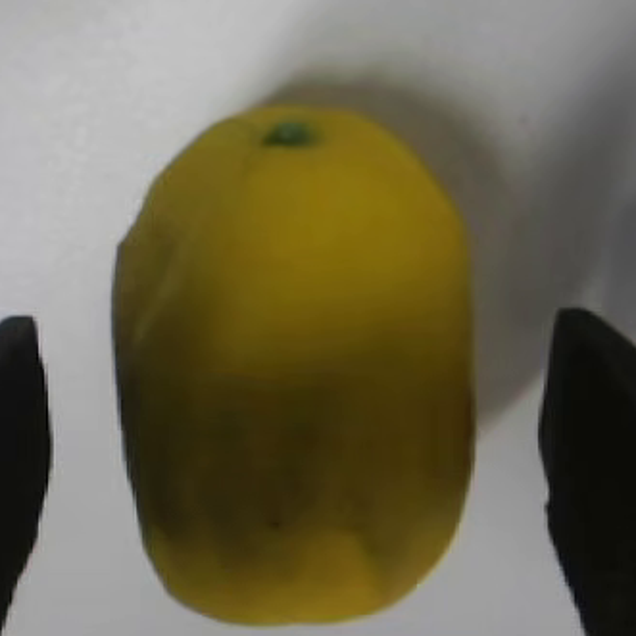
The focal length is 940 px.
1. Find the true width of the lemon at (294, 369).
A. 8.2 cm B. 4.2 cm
B
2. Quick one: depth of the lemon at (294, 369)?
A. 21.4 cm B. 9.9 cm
B
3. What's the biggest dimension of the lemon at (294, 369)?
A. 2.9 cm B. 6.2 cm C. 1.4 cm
B
